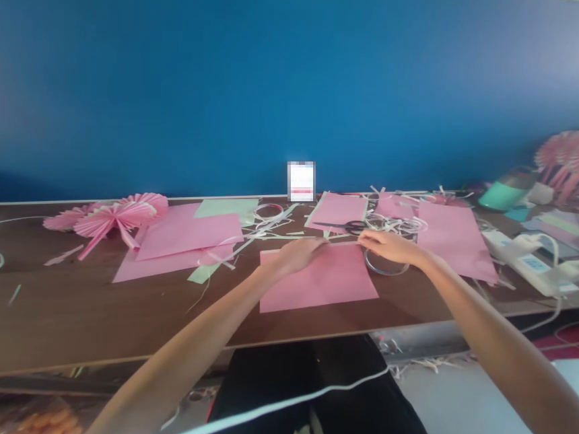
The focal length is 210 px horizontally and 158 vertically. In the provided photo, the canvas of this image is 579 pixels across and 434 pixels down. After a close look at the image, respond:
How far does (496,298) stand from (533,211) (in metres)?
0.498

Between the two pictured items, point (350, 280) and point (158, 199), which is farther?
point (158, 199)

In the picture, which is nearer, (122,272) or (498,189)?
(122,272)

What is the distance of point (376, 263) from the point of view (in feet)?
1.400

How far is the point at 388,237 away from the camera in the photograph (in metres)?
0.382

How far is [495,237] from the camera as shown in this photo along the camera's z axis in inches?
18.31

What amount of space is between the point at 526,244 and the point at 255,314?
569mm

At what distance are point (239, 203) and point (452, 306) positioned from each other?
1.927ft

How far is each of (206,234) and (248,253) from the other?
135 mm

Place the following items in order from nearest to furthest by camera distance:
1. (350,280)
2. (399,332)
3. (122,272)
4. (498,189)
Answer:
1. (350,280)
2. (122,272)
3. (498,189)
4. (399,332)

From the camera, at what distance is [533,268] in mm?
383

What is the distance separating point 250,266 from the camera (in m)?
0.462

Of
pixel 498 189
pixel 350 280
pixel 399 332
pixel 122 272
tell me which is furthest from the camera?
pixel 399 332

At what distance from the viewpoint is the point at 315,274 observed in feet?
1.372

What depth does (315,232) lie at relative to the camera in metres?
0.541

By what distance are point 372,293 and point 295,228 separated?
268 millimetres

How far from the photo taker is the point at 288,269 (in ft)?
1.205

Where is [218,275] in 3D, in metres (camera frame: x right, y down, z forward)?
(-0.137, 0.151, 0.444)

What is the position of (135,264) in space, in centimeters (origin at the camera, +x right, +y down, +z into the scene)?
(-30.6, 12.7, 47.4)

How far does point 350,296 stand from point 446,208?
0.445 meters

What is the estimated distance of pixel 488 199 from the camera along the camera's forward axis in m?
0.588

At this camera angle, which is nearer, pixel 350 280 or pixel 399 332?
pixel 350 280

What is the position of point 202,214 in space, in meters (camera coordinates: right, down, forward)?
(-0.235, -0.011, 0.616)
